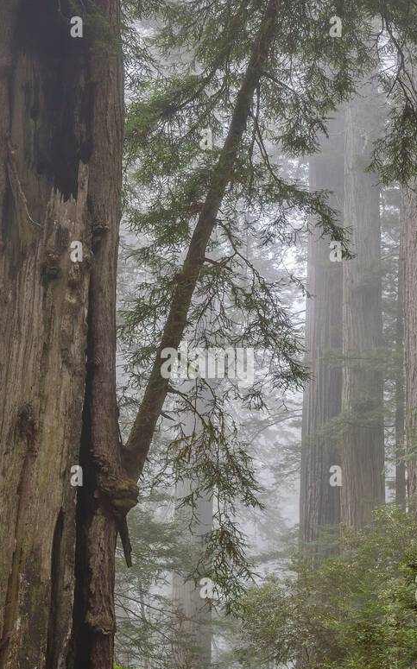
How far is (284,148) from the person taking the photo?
26.8 ft

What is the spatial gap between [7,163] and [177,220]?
1765 mm

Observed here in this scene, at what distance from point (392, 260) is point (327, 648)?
34.1 feet

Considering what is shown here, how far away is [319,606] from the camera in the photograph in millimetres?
9780

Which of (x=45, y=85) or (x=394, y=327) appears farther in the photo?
(x=394, y=327)

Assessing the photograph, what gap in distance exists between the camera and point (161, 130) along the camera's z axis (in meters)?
8.24

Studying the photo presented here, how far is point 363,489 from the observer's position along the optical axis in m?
14.4

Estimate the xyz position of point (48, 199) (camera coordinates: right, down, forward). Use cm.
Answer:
(-121, -101, 634)

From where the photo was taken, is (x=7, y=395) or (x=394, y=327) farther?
(x=394, y=327)

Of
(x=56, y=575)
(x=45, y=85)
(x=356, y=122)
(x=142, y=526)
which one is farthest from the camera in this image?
(x=356, y=122)

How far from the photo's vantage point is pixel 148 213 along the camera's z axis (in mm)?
7350

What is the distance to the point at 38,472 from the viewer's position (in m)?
5.60

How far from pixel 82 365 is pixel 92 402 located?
299 millimetres

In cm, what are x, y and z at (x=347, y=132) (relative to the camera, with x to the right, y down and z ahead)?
(307, -444, 1874)

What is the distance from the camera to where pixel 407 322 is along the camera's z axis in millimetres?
13054

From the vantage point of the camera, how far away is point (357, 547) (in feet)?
35.1

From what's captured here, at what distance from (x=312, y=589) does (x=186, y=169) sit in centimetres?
523

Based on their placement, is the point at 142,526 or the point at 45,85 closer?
the point at 45,85

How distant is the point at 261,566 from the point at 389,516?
88.8 ft

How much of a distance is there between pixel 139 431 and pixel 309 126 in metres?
3.50

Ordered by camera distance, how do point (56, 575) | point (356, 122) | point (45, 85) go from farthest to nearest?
point (356, 122) → point (45, 85) → point (56, 575)

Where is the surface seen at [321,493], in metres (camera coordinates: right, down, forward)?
(2.15, 3.02, 15.52)

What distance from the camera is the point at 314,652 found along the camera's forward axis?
978 cm
